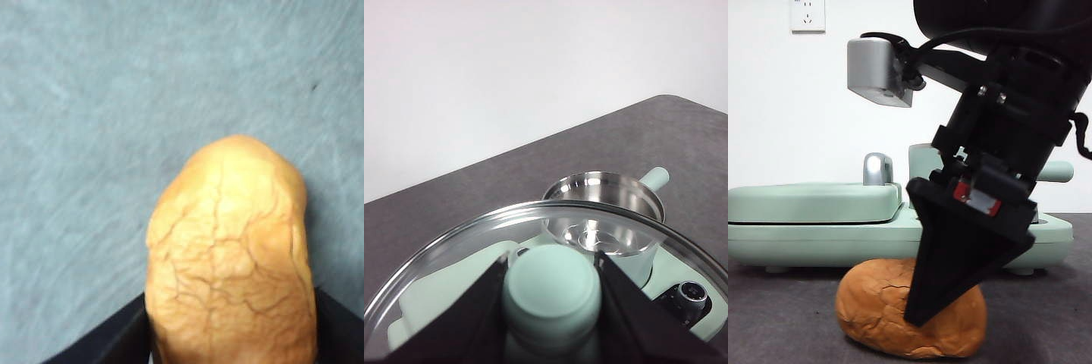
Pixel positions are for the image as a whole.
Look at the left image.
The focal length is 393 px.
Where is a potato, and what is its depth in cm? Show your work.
Location: (228, 290)
Edge pixels: (147, 277), (311, 277)
Apparent size = 311 − 147 = 164 px
Actual size ≈ 4.3 cm
Depth = focal length × actual size ÷ apparent size = 393 × 4.3 ÷ 164 = 10.3 cm
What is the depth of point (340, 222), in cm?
15.3
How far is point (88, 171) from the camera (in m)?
0.151
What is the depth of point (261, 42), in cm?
15.9
